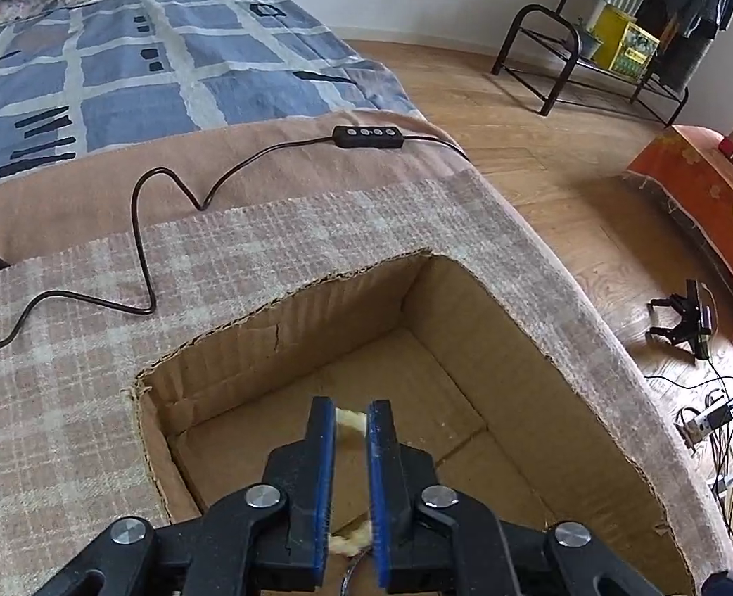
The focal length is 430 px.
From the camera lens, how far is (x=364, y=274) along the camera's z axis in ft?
0.67

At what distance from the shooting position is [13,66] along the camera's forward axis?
0.39 meters

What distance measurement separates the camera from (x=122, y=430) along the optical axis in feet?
0.60

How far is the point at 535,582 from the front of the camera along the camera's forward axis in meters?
0.06

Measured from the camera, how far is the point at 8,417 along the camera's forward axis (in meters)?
0.16

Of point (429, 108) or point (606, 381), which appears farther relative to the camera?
point (429, 108)

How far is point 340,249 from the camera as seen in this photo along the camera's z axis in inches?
11.46

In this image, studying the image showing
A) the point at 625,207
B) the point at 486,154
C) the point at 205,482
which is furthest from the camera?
the point at 625,207

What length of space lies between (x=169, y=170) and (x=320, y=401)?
0.844 feet

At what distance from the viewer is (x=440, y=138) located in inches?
17.23

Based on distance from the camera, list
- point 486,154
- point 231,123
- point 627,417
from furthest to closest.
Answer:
point 486,154
point 231,123
point 627,417

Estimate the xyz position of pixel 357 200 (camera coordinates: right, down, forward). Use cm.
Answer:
(-0.7, -7.5, 32.5)

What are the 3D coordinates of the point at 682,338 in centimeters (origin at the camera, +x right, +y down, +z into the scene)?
(73.7, 9.2, 80.9)

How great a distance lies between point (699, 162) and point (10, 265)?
1.62 meters

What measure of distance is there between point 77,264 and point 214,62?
1.179 feet

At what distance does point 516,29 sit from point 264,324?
1744mm

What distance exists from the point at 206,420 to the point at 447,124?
1162mm

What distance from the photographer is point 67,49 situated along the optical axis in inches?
17.14

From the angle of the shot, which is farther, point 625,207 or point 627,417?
point 625,207

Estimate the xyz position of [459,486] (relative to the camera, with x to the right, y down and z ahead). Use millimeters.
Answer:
(49, 99, 209)

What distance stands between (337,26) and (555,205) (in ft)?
3.31

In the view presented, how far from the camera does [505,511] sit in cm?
20.6

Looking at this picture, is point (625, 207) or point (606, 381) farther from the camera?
point (625, 207)
